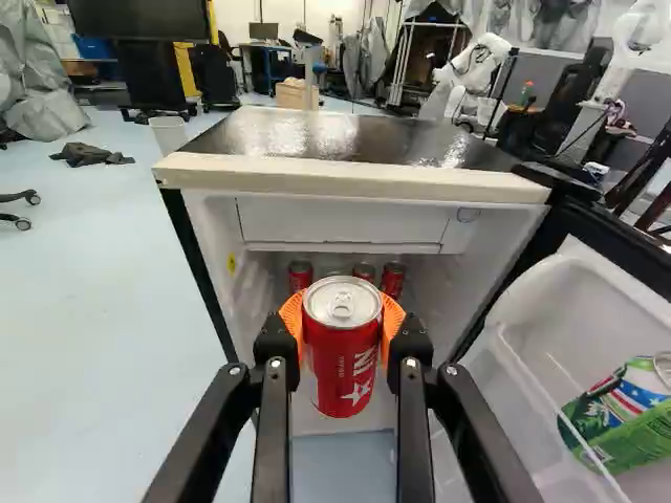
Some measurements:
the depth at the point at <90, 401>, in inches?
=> 30.3
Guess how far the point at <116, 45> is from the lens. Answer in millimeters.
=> 2894
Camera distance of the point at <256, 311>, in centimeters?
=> 51.4
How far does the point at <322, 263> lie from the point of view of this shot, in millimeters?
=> 637
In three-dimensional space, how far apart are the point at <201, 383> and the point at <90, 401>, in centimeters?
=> 33.0
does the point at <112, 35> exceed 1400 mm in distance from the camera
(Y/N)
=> Y
